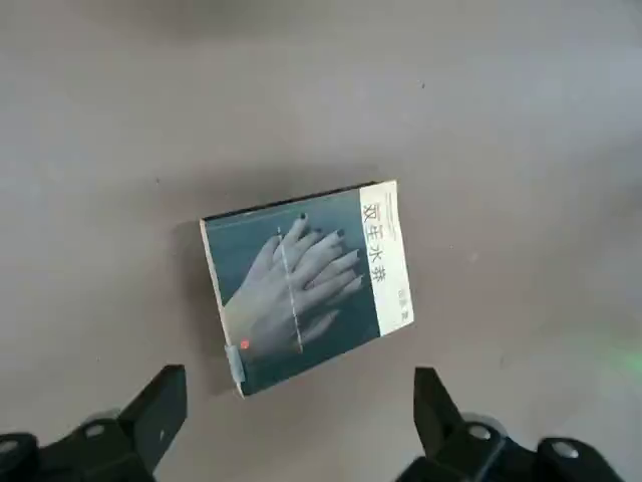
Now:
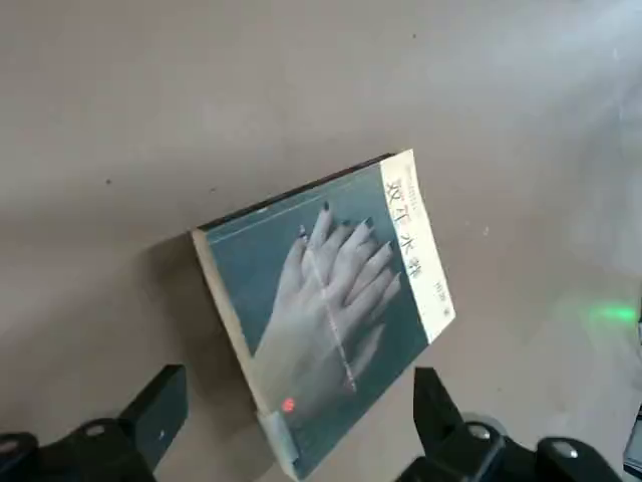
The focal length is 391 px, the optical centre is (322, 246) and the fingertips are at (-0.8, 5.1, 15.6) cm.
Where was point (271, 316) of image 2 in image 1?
[242, 284]
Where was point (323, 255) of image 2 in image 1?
[293, 251]
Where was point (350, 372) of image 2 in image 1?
[300, 336]
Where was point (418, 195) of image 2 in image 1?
[396, 218]
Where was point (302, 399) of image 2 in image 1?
[256, 343]
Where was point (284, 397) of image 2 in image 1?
[242, 338]
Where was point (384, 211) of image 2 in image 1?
[358, 226]
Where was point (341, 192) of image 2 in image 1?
[318, 207]
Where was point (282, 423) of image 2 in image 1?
[237, 355]
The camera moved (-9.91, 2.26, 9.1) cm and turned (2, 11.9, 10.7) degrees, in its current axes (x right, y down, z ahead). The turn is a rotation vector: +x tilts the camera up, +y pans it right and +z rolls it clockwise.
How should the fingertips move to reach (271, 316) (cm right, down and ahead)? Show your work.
Same point in image 1: (242, 284)
Lens distortion: small
Without the rotation = (242, 284) rotated by (-2, -11.9, -10.7) degrees = (163, 324)
Shift in x = 163 - 271 = -108 px
Pixels from centre = 163 - 322 = -159 px
Depth = (focal length * move right - pixels from centre * move ahead) / shift = (391 * (-9.91) - (-159) * 9.1) / (-108) = (-3874.81 - (-1446.9)) / (-108) = -2427.91 / (-108) = 22.5 cm
Right of the camera = (x - centre x) * depth / focal length = (271 - 322) * 22.5 / 391 = -2.9 cm
Down from the camera = (y - centre y) * depth / focal length = (316 - 246) * 22.5 / 391 = 4.0 cm
From the fingertips = (right, down, depth) - fingertips = (-2.9, 4.0, 22.5) - (-0.8, 5.1, 15.6) = (-2.1, -1.1, 6.9) cm
Between the fingers? no
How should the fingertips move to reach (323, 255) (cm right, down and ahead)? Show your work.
Same point in image 1: (293, 251)
Lens distortion: small
Without the rotation = (293, 251) rotated by (-2, -11.9, -10.7) degrees = (212, 278)
Shift in x = 212 - 323 = -111 px
Pixels from centre = 212 - 322 = -110 px
Depth = (focal length * move right - pixels from centre * move ahead) / shift = (391 * (-9.91) - (-110) * 9.1) / (-111) = (-3874.81 - (-1001)) / (-111) = -2873.81 / (-111) = 25.9 cm
Right of the camera = (x - centre x) * depth / focal length = (323 - 322) * 25.9 / 391 = 0.1 cm
Down from the camera = (y - centre y) * depth / focal length = (255 - 246) * 25.9 / 391 = 0.6 cm
From the fingertips = (right, down, depth) - fingertips = (0.1, 0.6, 25.9) - (-0.8, 5.1, 15.6) = (0.9, -4.5, 10.3) cm
Between the fingers? no
